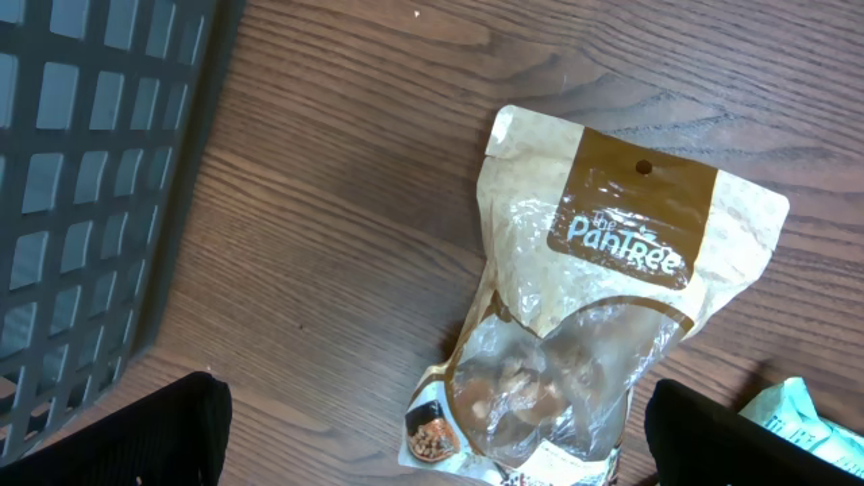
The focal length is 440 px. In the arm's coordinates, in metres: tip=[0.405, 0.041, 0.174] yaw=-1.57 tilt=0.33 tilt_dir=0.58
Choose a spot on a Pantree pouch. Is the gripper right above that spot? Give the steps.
Pantree pouch: pixel (631, 234)
Going straight down, the gripper lands at: (484, 255)
Error right in the image ≈ 0.072 m
Error up in the image ≈ 0.019 m
Image right, in the arm's axes = (cos(yaw), sin(yaw)) = (cos(-1.57), sin(-1.57)) = (0.001, -1.000)
Image up, in the arm's axes = (-sin(yaw), cos(yaw)) = (1.000, 0.001)
Move = error right × image right + error up × image up = 0.072 × (0.001, -1.000) + 0.019 × (1.000, 0.001) = (0.019, -0.072) m
Target = tip + move = (0.405, 0.041) + (0.019, -0.072) = (0.424, -0.031) m
Distance to move = √(0.019² + (-0.072)²) = 0.074 m
Lined up (within 0.02 m)? 0.074 ≥ 0.02, so no
